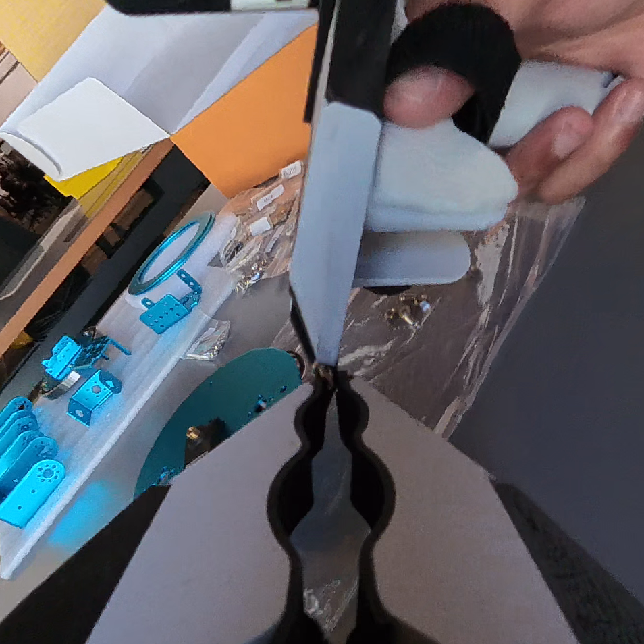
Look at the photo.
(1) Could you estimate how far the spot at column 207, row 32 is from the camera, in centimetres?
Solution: 85.7
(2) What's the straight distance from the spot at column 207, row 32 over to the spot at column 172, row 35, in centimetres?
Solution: 12.9
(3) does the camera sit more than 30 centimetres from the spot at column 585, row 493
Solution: no
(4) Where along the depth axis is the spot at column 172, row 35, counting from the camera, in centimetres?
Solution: 95.6
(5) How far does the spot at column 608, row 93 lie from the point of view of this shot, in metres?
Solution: 0.201
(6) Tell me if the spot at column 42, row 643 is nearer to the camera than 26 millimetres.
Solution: no
